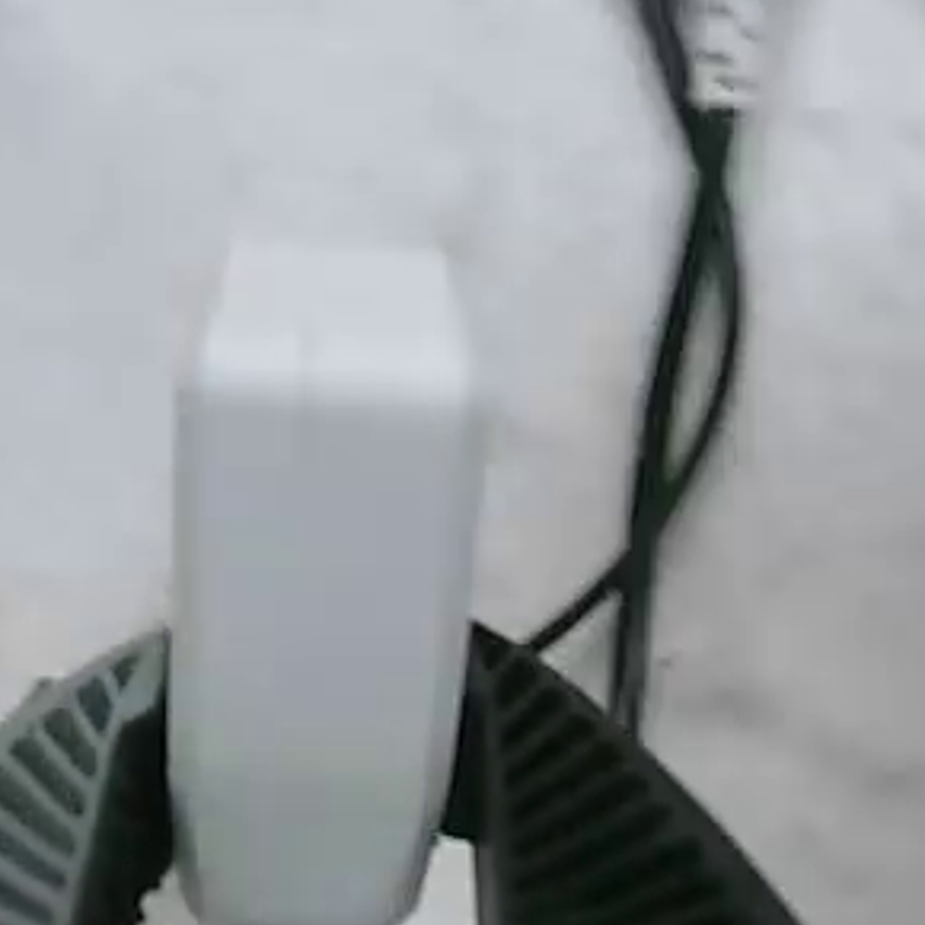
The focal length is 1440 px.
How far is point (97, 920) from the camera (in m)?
0.092
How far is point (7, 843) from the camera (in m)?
0.098
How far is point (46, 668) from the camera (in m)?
0.268
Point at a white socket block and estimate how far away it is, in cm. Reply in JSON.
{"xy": [330, 413], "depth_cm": 9.9}
